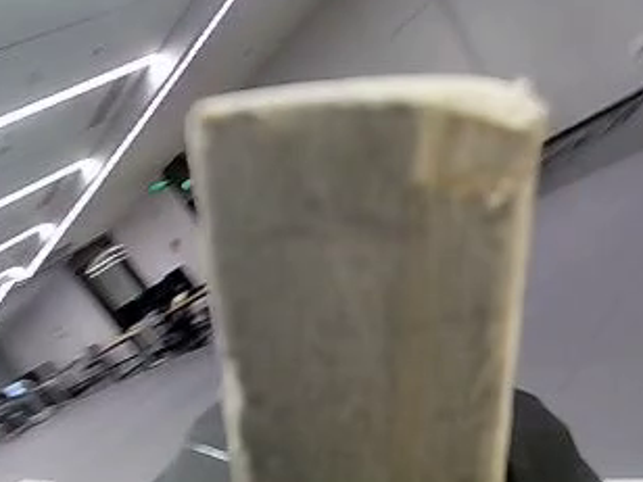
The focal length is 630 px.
distance from point [318, 374] to point [479, 372] (cm)?
1.7 centimetres
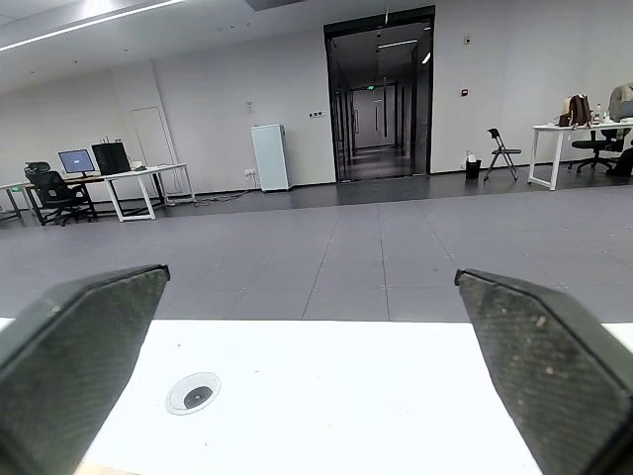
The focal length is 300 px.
distance from point [188, 328] to point [486, 311] (cm)?
42.2 centimetres
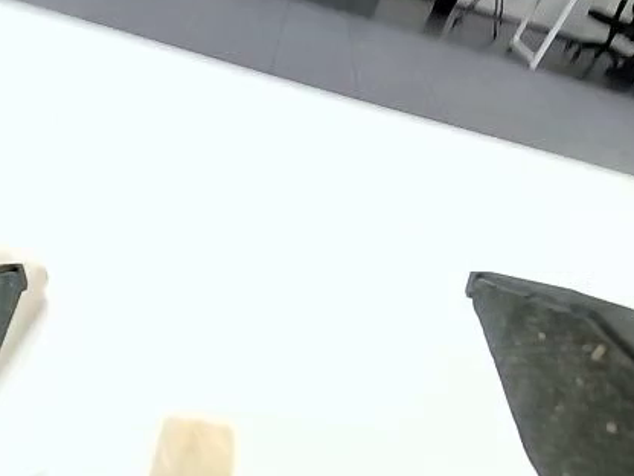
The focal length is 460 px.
distance from point [0, 81] to point [224, 209] (cm)?
18.0 centimetres
